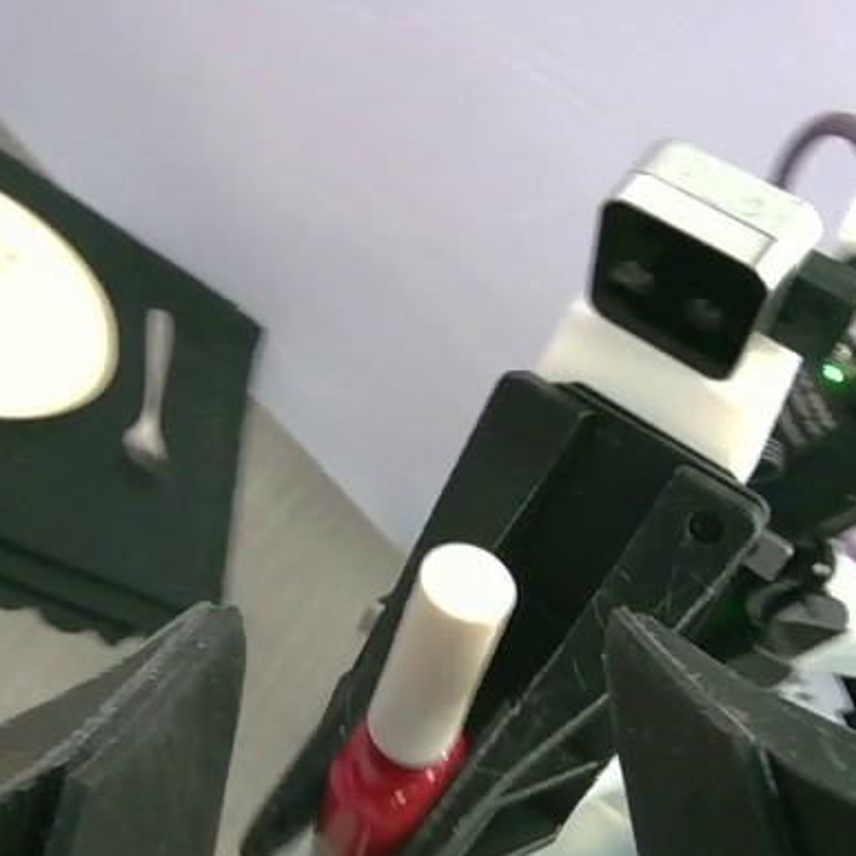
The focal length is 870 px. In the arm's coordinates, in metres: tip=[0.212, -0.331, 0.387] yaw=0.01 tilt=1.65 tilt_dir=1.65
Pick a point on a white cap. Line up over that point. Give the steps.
White cap: at (457, 610)
Going straight down, the gripper lands at: (423, 623)
Offset right in the picture ≈ -0.006 m, ignoring height (the point only appears right of the landing spot because of the viewpoint)
Offset up in the picture ≈ -0.008 m
Picture right, in the arm's axes = (cos(yaw), sin(yaw)) = (cos(0.01), sin(0.01)) = (1.000, 0.010)
Picture up, in the arm's axes = (-sin(yaw), cos(yaw)) = (-0.010, 1.000)
Move = offset right × picture right + offset up × picture up = -0.006 × (1.000, 0.010) + (-0.008) × (-0.010, 1.000) = (-0.006, -0.008) m
New position = tip + move = (0.212, -0.331) + (-0.006, -0.008) = (0.206, -0.339) m
Distance to move = √((-0.006)² + (-0.008)²) = 0.010 m
Lined up already (within 0.02 m)? 0.010 < 0.02, so yes
